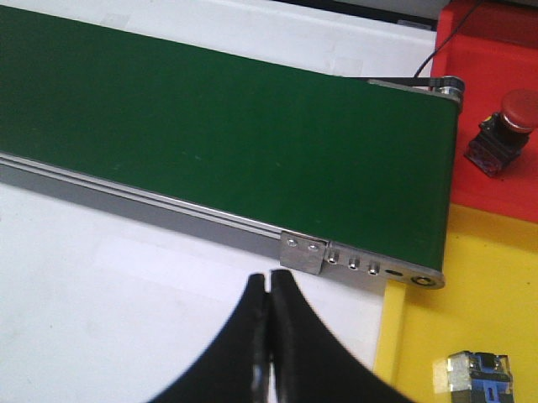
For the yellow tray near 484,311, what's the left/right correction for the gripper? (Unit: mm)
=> right 168 mm
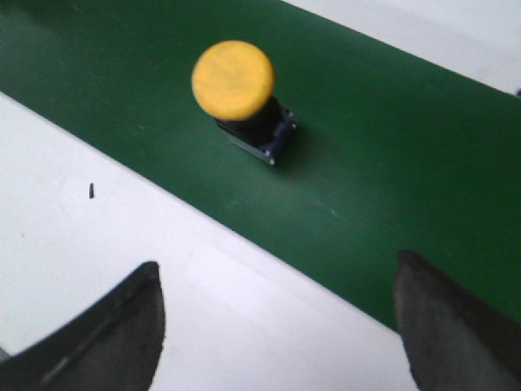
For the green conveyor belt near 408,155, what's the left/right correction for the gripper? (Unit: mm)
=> right 75 mm
